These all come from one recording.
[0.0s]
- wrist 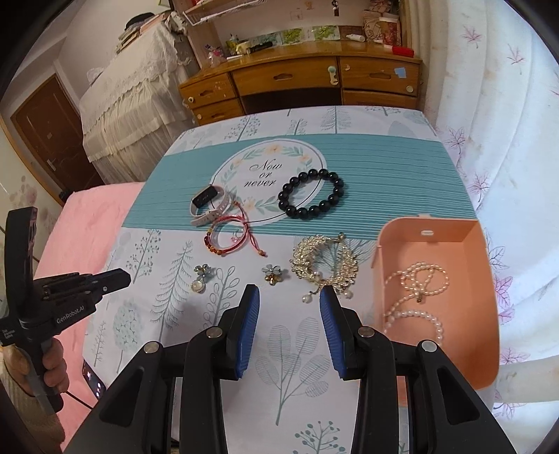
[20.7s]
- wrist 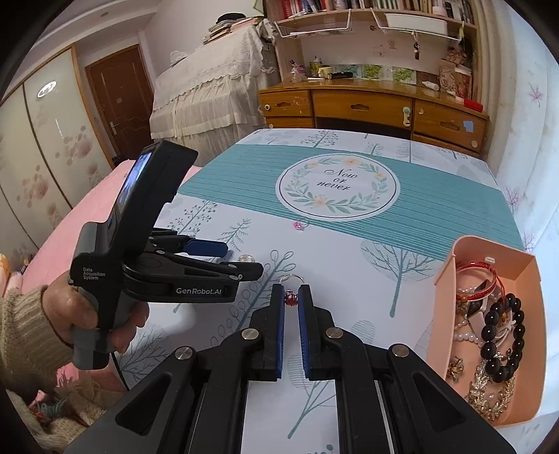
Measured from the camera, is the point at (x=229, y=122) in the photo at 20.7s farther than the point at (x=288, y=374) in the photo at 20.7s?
yes
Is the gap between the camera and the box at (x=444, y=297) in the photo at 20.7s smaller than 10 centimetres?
no
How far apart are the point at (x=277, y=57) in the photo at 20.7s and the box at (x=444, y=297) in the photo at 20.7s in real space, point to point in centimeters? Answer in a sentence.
Measured in 3D, the distance from the point at (x=277, y=57) in the photo at 20.7s to the box at (x=444, y=297) in the photo at 20.7s is 152.2 centimetres.
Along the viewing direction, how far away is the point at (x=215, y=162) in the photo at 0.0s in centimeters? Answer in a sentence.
The distance from the camera to the point at (x=215, y=162) in the photo at 0.0s comes out to 39.8 centimetres.
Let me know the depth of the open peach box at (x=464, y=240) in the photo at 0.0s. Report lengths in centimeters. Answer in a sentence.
The distance from the camera to the open peach box at (x=464, y=240) in the photo at 0.0s is 20.0 centimetres.
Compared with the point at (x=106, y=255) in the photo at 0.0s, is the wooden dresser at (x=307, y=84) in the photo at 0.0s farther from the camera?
yes
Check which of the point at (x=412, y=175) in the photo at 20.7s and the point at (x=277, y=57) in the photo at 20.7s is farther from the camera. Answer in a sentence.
Of the point at (x=412, y=175) in the photo at 20.7s and the point at (x=277, y=57) in the photo at 20.7s, the camera is farther from the point at (x=277, y=57) in the photo at 20.7s.
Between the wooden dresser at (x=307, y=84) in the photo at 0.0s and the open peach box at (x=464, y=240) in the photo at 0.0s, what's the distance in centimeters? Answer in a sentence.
The direct distance between the wooden dresser at (x=307, y=84) in the photo at 0.0s and the open peach box at (x=464, y=240) in the photo at 0.0s works out to 89.7 centimetres.
